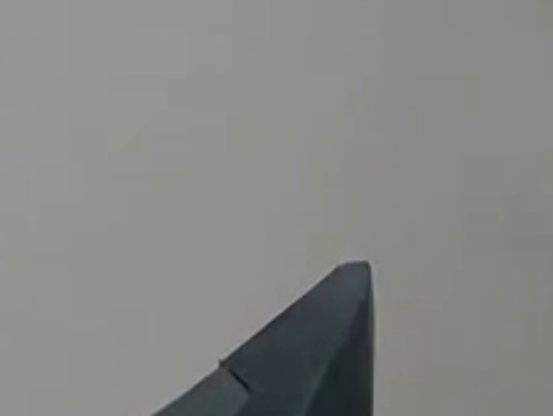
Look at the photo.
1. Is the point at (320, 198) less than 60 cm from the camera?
yep
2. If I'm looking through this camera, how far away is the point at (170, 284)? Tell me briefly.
Along the camera's viewing axis, the point at (170, 284) is 25.4 cm out.
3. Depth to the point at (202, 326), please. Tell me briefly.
Looking through the camera, the point at (202, 326) is about 24.8 cm away.
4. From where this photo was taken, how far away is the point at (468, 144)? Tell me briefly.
The distance between the lens and the point at (468, 144) is 29.9 cm.
